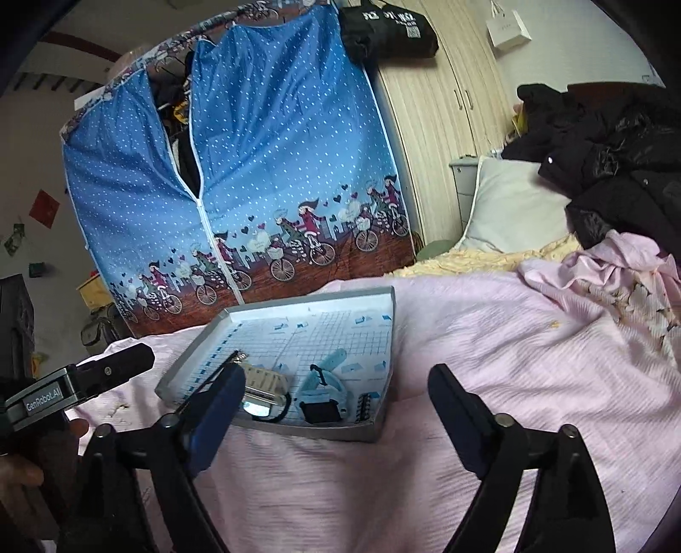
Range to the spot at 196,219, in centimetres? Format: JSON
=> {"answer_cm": 89.8}
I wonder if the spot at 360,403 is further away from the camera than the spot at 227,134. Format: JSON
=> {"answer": false}
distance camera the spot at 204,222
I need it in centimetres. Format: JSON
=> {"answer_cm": 90.6}
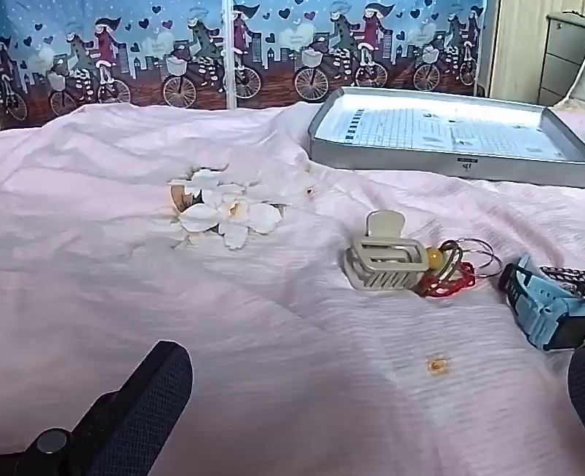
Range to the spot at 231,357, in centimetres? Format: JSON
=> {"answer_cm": 25.5}
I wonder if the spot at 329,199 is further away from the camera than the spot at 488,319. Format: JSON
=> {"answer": true}
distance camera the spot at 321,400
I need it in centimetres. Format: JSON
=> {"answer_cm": 22.0}
